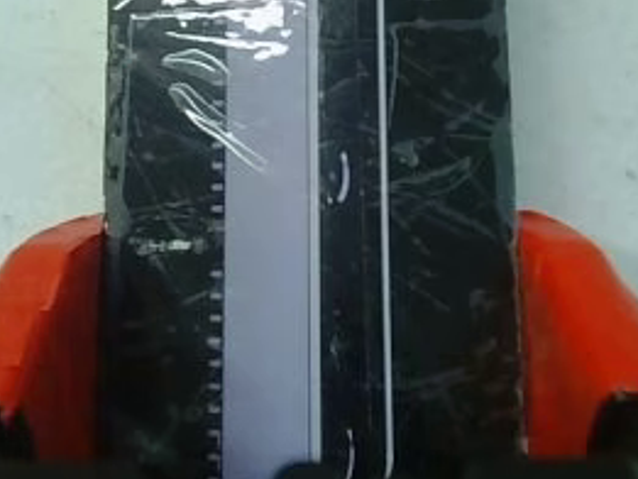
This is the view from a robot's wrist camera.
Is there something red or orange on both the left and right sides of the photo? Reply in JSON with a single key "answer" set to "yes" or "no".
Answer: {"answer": "yes"}
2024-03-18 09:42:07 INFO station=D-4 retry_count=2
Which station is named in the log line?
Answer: The station named in the log line is D-4.
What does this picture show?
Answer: A black, shiny-wrapped object with a greyish-lavender stripe down it sits between two orange-red gripper fingers, above a pale surface.
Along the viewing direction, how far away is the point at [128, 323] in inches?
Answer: 4.0 inches
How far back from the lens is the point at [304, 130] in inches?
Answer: 4.1 inches
